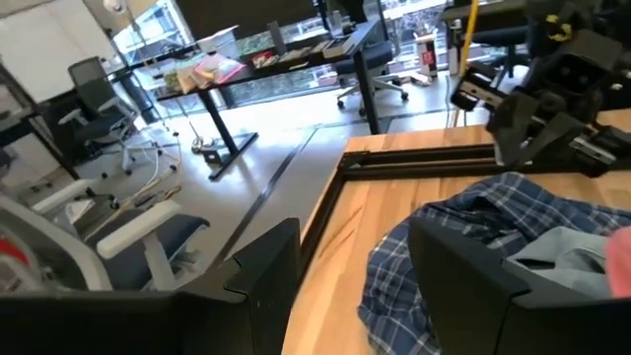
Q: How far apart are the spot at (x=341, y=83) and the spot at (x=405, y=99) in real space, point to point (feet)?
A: About 3.1ft.
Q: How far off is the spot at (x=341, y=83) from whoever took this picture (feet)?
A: About 12.4ft.
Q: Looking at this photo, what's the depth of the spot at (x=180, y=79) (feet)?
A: About 7.8ft.
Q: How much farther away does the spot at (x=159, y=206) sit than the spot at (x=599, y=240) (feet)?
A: About 2.6ft.
